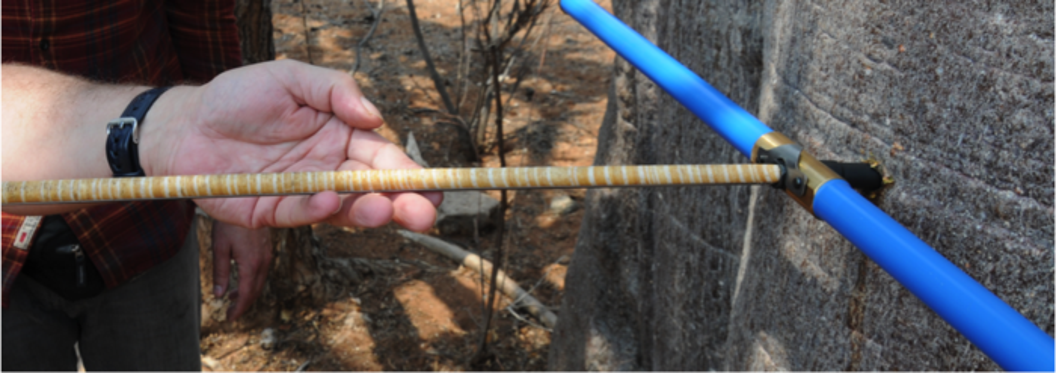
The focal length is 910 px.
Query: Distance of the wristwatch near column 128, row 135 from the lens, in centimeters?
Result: 67.7 cm
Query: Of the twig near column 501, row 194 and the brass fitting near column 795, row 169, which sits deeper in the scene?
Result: the twig
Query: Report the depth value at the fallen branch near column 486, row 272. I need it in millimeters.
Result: 1585 mm
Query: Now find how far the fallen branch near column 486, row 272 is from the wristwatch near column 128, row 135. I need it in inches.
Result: 37.6 in
